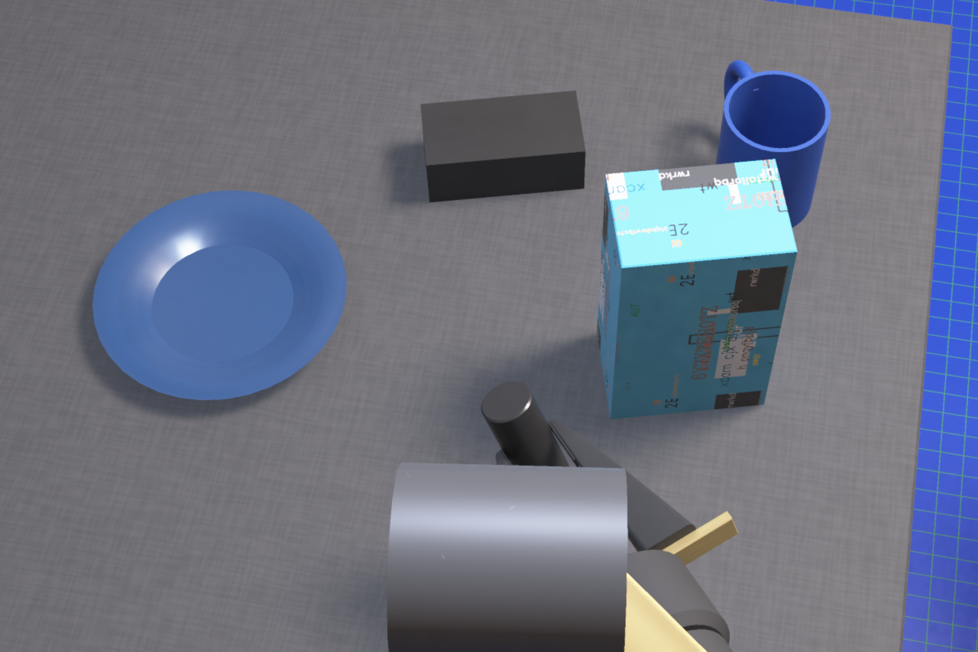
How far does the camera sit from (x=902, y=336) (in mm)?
1120

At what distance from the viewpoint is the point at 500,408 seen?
3.017 ft

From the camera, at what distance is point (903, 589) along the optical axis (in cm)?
102.3

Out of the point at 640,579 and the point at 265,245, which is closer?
the point at 640,579

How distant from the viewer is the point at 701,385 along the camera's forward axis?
106.6 cm

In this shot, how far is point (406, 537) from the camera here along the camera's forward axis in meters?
0.64

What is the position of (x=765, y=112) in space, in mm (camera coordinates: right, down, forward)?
(186, -143, 1161)

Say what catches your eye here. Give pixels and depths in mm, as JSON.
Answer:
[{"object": "box", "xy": [692, 286], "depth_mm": 973}, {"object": "cylinder", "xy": [521, 426], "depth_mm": 917}]

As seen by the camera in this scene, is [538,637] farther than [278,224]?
No

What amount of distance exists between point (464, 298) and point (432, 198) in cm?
8.4

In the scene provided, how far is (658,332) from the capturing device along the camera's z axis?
101.0 centimetres

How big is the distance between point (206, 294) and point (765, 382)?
0.37m

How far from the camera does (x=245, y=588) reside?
1033 mm

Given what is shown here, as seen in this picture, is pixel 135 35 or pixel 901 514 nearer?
pixel 901 514

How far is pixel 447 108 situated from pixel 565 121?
8.1 cm

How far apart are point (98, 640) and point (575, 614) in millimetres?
472

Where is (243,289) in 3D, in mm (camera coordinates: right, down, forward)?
(-163, -24, 1147)

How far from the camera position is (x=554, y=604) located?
2.069 feet
